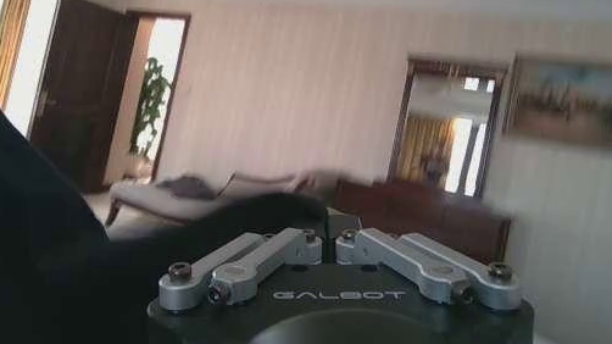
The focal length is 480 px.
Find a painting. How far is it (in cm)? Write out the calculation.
Location: (573, 101)
Endpoints: (568, 145), (579, 61)
Span in the image = sqrt((579 - 568)**2 + (145 - 61)**2) = 85 px
True span ~ 57.5 cm
Depth = focal length * true span / span in the image = 480 * 57.5 / 85 = 324.7 cm
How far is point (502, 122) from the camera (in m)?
3.36
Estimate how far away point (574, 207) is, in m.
3.10
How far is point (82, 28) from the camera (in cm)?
470.9
